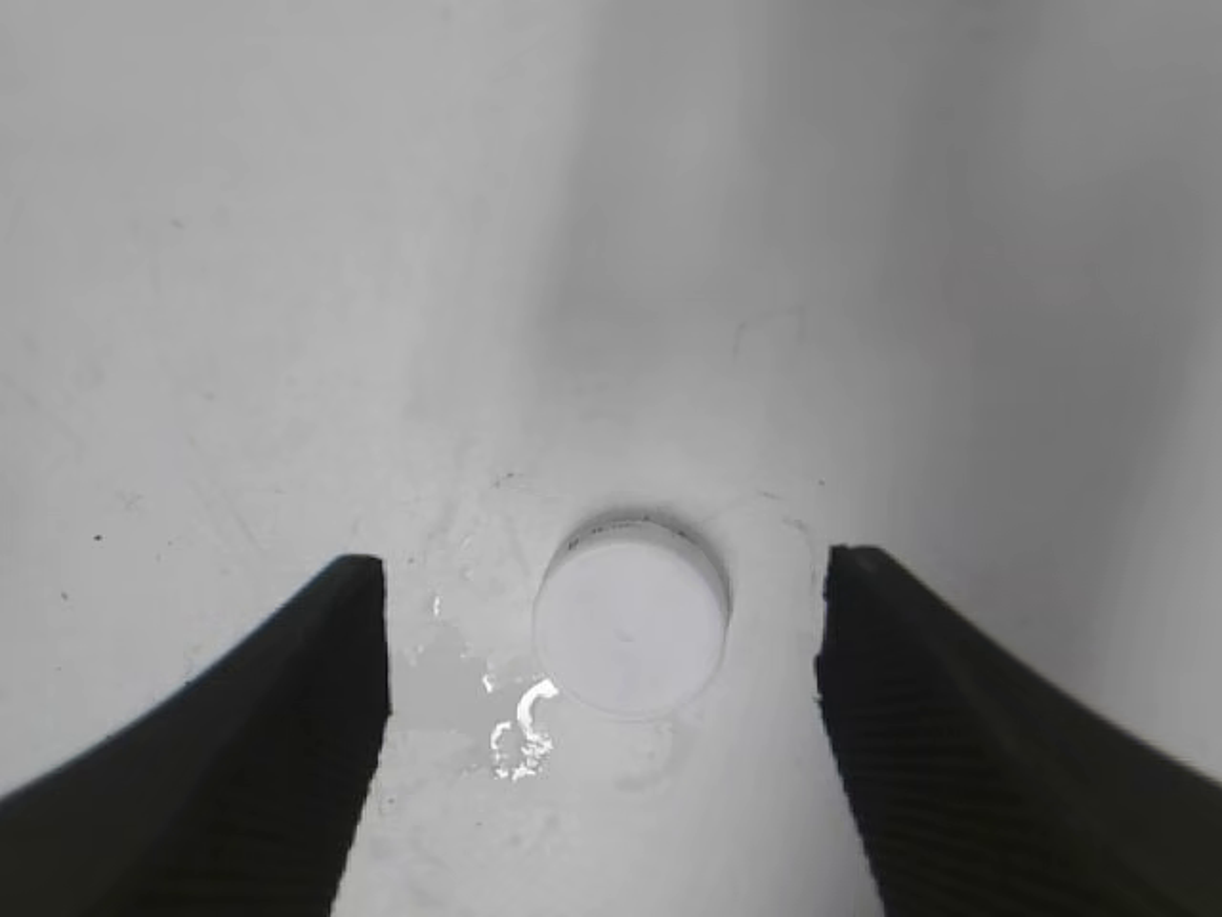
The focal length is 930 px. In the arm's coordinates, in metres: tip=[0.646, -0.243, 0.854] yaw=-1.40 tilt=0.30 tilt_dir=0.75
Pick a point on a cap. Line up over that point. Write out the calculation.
Cap: pixel (631, 623)
Where the gripper would land: (657, 487)
Offset right in the picture ≈ -0.004 m
Offset up in the picture ≈ -0.024 m
Picture right, in the arm's axes = (cos(yaw), sin(yaw)) = (cos(-1.40), sin(-1.40)) = (0.170, -0.985)
Picture up, in the arm's axes = (-sin(yaw), cos(yaw)) = (0.985, 0.170)
Move = offset right · picture right + offset up · picture up = -0.004 · (0.170, -0.985) + (-0.024) · (0.985, 0.170) = (-0.024, 0.000) m
New position = tip + move = (0.646, -0.243) + (-0.024, 0.000) = (0.622, -0.243) m
Distance to move = √((-0.024)² + 0.000²) = 0.024 m
Lined up already (within 0.02 m)? 0.024 ≥ 0.02, so no
